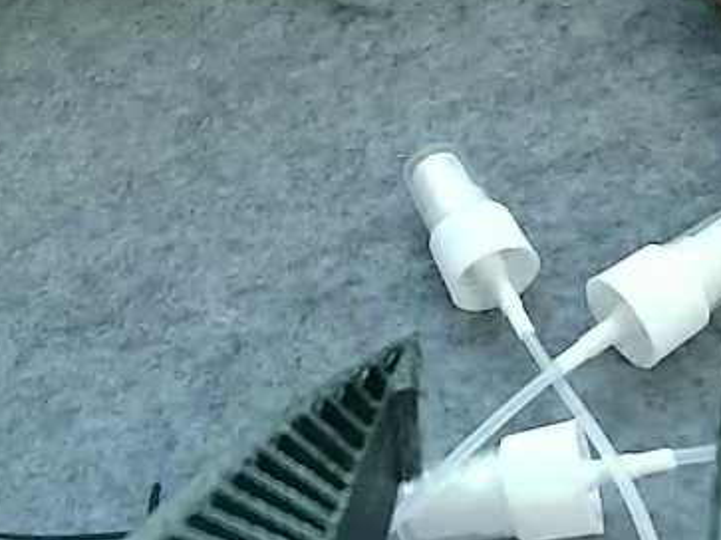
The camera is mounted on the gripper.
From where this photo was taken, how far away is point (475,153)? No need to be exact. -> 25 centimetres.
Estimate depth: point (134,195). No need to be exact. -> 28 centimetres.
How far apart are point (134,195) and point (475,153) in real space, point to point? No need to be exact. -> 11 centimetres.
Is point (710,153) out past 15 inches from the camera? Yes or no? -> No.
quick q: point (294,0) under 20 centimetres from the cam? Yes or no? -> No.
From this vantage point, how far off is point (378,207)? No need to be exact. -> 25 centimetres.
